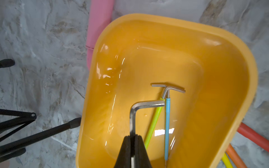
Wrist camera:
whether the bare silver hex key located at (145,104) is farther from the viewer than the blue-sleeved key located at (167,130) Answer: no
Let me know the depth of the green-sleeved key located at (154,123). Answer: around 16.7cm
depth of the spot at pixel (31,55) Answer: around 22.8cm
